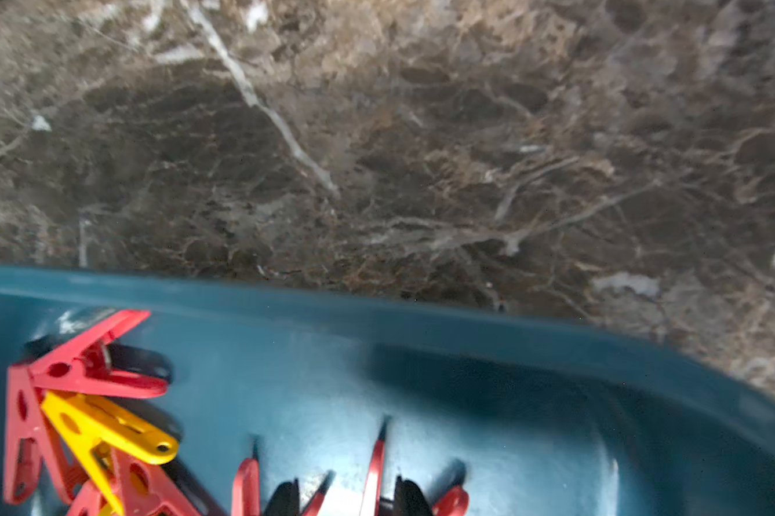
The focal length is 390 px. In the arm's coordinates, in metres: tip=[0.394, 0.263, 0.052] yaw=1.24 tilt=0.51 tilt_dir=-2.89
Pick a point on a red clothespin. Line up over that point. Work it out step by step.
Red clothespin: at (372, 488)
Going straight down, the gripper lands at: (374, 436)
Gap right in the picture ≈ 0.000 m
Gap up in the picture ≈ -0.015 m
Picture right, in the arm's axes = (cos(yaw), sin(yaw)) = (cos(1.24), sin(1.24)) = (0.325, 0.946)
Picture up, in the arm's axes = (-sin(yaw), cos(yaw)) = (-0.946, 0.325)
Move = gap right × picture right + gap up × picture up = 0.000 × (0.325, 0.946) + (-0.015) × (-0.946, 0.325) = (0.014, -0.005) m
Goal = tip + move = (0.394, 0.263) + (0.014, -0.005) = (0.408, 0.258) m
Distance to move = √(0.014² + (-0.005)²) = 0.015 m
Already lined up (within 0.02 m)? 0.015 < 0.02, so yes
